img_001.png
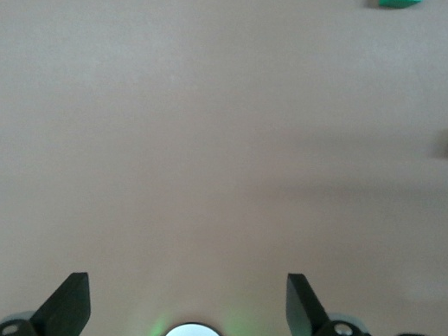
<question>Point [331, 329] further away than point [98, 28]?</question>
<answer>no</answer>
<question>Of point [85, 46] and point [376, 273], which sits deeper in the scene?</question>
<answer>point [376, 273]</answer>
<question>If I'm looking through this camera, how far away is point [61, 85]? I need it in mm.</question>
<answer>approximately 625 mm</answer>
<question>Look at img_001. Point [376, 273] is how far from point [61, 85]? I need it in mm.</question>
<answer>approximately 737 mm</answer>
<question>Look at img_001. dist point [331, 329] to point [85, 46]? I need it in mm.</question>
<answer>approximately 641 mm</answer>
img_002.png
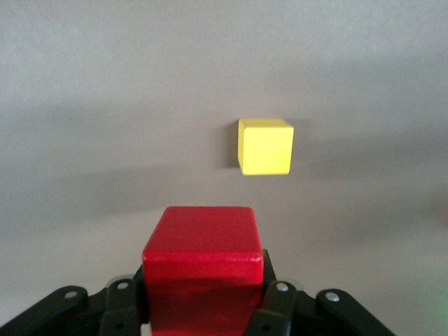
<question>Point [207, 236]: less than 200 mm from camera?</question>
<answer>yes</answer>
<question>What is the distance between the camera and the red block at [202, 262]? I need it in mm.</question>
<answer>approximately 110 mm</answer>
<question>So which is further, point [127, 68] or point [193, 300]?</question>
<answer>point [127, 68]</answer>
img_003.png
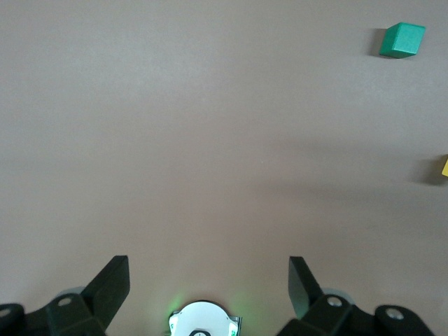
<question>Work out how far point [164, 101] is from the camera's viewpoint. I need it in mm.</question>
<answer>approximately 609 mm</answer>
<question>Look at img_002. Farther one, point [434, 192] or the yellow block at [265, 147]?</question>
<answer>point [434, 192]</answer>
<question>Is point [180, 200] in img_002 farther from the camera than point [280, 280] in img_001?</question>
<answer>no</answer>
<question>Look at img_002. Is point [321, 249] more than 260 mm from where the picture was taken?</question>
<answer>yes</answer>
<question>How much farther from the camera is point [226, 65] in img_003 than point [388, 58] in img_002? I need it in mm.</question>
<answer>286 mm</answer>
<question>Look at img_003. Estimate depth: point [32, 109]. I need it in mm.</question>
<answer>approximately 628 mm</answer>
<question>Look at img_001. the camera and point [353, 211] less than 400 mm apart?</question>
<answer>no</answer>
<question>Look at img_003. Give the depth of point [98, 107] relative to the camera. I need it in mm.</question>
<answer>approximately 620 mm</answer>
